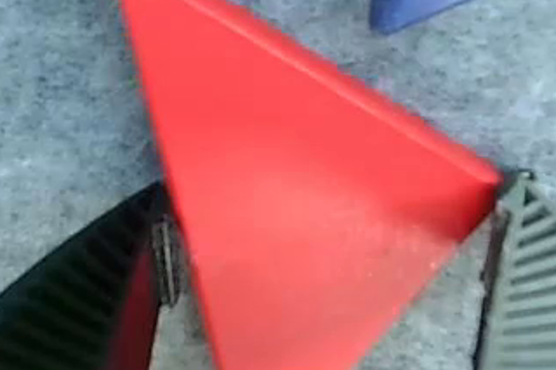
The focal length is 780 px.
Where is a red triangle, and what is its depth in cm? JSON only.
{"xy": [324, 202], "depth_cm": 11.4}
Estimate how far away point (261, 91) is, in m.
0.105
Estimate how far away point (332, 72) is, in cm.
10.7
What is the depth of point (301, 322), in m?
0.124
